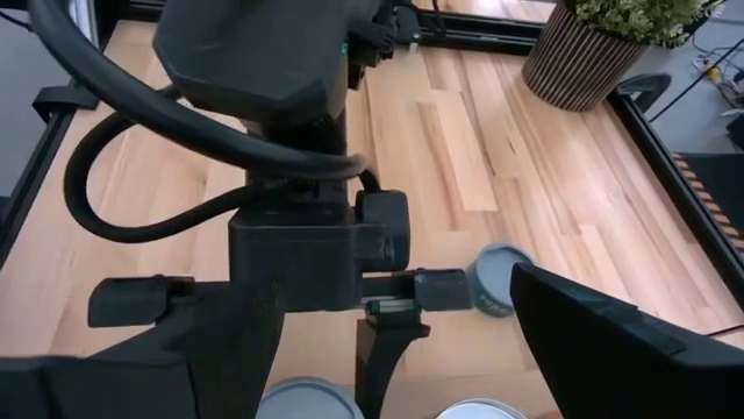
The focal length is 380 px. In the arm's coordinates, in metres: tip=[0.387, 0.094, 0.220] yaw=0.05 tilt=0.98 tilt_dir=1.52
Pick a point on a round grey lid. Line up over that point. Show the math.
Round grey lid: pixel (500, 256)
Spot straight below the gripper: (361, 362)
Offset right in the image ≈ 0.148 m
Offset up in the image ≈ 0.127 m
Image right, in the arm's axes = (cos(yaw), sin(yaw)) = (cos(0.05), sin(0.05)) = (0.999, 0.050)
Image up, in the arm's axes = (-sin(yaw), cos(yaw)) = (-0.050, 0.999)
Move = offset right × image right + offset up × image up = 0.148 × (0.999, 0.050) + 0.127 × (-0.050, 0.999) = (0.142, 0.134) m
Target = tip + move = (0.387, 0.094) + (0.142, 0.134) = (0.529, 0.228) m
Length of the move = √(0.142² + 0.134²) = 0.195 m
Lined up already (within 0.02 m)? 0.195 ≥ 0.02, so no
